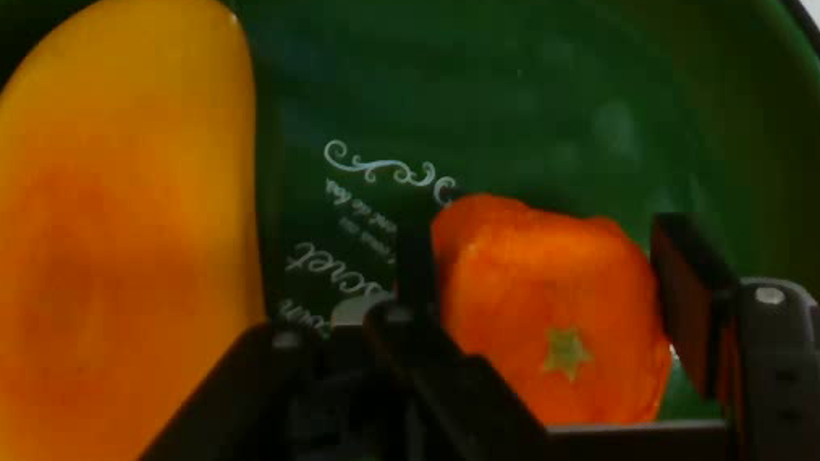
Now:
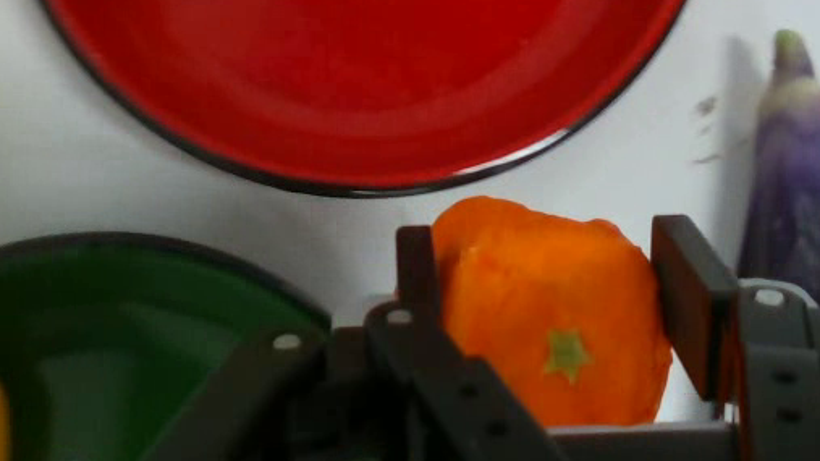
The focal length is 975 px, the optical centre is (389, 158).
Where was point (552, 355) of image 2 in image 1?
moved
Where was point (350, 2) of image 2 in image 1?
out of view
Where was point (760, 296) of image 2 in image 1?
on the gripper
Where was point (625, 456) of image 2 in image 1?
on the gripper
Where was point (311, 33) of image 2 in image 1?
out of view
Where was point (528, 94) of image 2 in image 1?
out of view
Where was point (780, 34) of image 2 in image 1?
out of view
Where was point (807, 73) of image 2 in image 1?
out of view
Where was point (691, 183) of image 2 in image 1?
out of view
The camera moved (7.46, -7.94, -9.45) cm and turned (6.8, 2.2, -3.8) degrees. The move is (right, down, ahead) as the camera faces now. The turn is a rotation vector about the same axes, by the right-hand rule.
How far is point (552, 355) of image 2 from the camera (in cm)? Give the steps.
In image 1: it moved, so can't triangulate
Estimated depth ~ 17.5 cm
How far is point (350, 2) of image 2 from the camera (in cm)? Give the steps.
In image 1: out of view, so can't triangulate
Estimated depth ~ 36.8 cm
